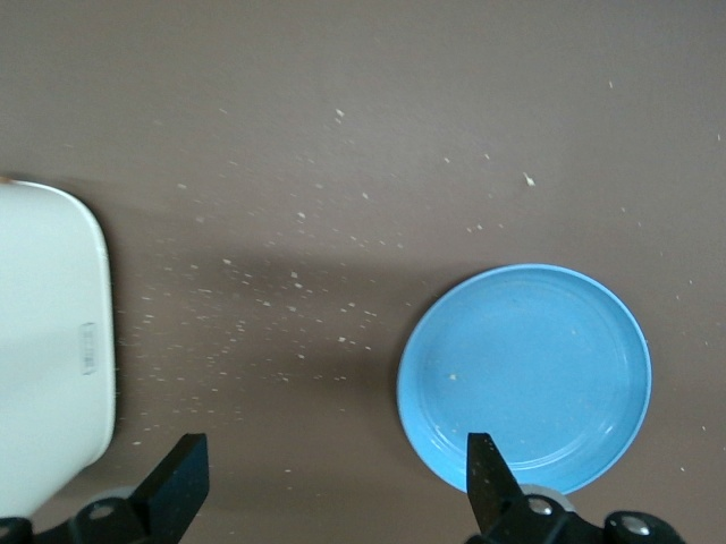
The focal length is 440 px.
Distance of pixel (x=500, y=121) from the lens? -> 33cm.
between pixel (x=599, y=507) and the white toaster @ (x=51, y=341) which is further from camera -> Pixel (x=599, y=507).
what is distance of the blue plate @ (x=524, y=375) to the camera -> 36cm.
